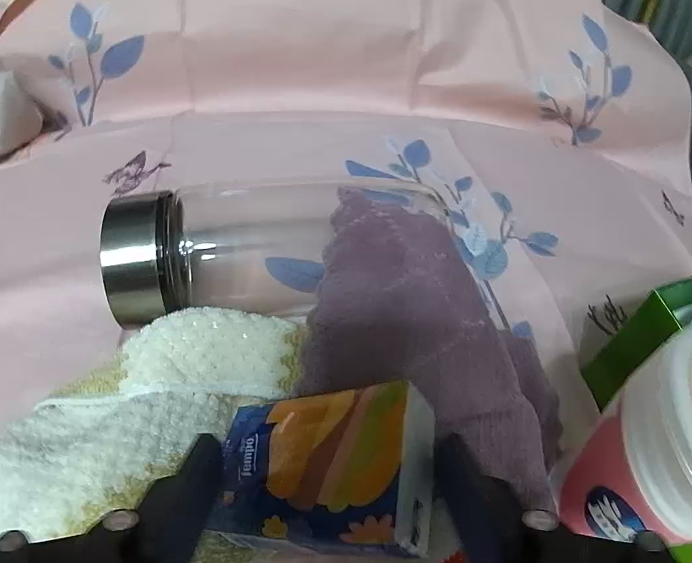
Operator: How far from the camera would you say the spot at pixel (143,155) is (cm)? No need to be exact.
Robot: ~29 cm
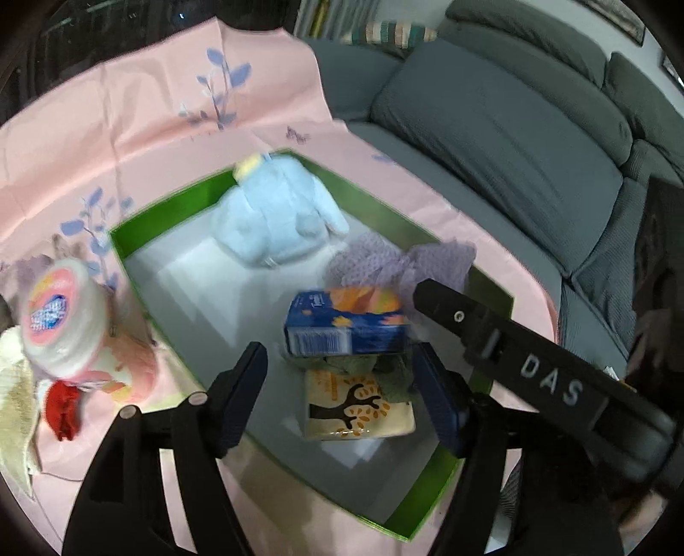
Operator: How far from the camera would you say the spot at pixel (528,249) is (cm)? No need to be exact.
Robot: ~43 cm
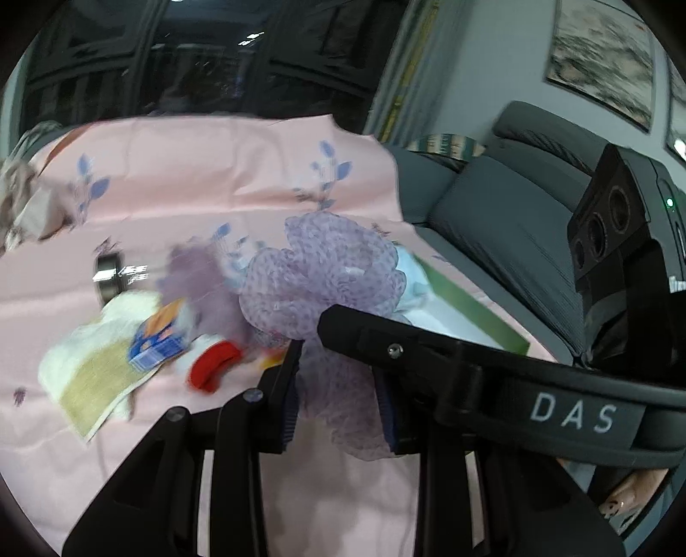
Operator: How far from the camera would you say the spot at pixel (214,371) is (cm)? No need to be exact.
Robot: ~20 cm
